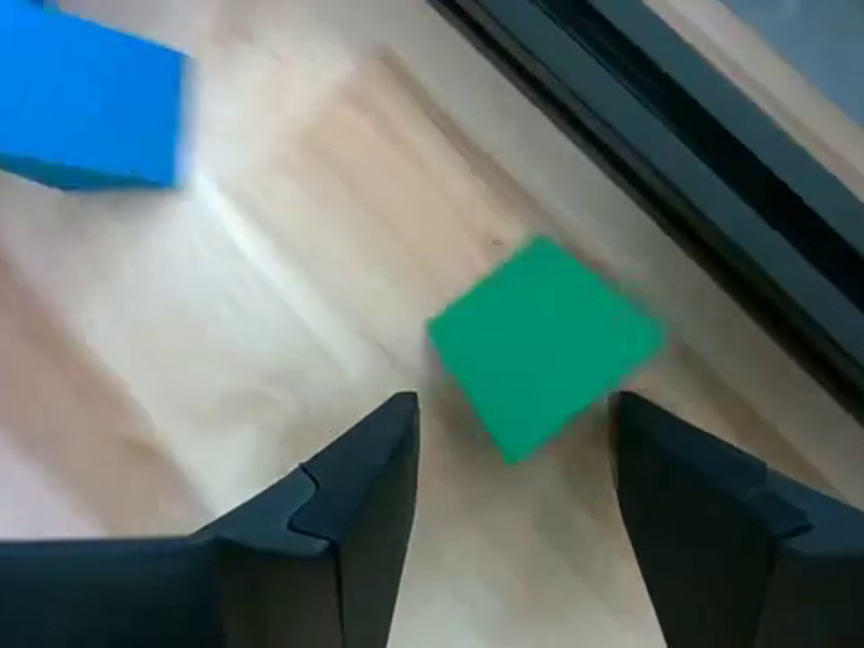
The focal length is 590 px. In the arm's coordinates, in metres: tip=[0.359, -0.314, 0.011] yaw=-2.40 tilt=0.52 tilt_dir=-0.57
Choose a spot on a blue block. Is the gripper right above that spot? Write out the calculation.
Blue block: at (60, 99)
Where the gripper would land: (530, 424)
Offset right in the picture: about -0.088 m
Offset up in the picture: about 0.061 m
Picture right, in the arm's axes = (cos(yaw), sin(yaw)) = (cos(-2.40), sin(-2.40)) = (-0.737, -0.675)
Picture up, in the arm's axes = (-sin(yaw), cos(yaw)) = (0.675, -0.737)
Move = offset right * picture right + offset up * picture up = -0.088 * (-0.737, -0.675) + 0.061 * (0.675, -0.737) = (0.106, 0.014) m
Target = tip + move = (0.359, -0.314) + (0.106, 0.014) = (0.465, -0.300) m
Distance to move = sqrt(0.106^2 + 0.014^2) = 0.107 m
Lined up (within 0.02 m)? 0.107 >= 0.02, so no
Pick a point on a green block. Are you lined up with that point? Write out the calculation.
Green block: at (540, 351)
Where the gripper would land: (530, 424)
Offset right in the picture: about 0.002 m
Offset up in the picture: about 0.013 m
Picture right, in the arm's axes = (cos(yaw), sin(yaw)) = (cos(-2.40), sin(-2.40)) = (-0.737, -0.675)
Picture up, in the arm's axes = (-sin(yaw), cos(yaw)) = (0.675, -0.737)
Move = offset right * picture right + offset up * picture up = 0.002 * (-0.737, -0.675) + 0.013 * (0.675, -0.737) = (0.007, -0.011) m
Target = tip + move = (0.359, -0.314) + (0.007, -0.011) = (0.366, -0.325) m
Distance to move = sqrt(0.007^2 + (-0.011)^2) = 0.013 m
Lined up (within 0.02 m)? 0.013 < 0.02, so yes
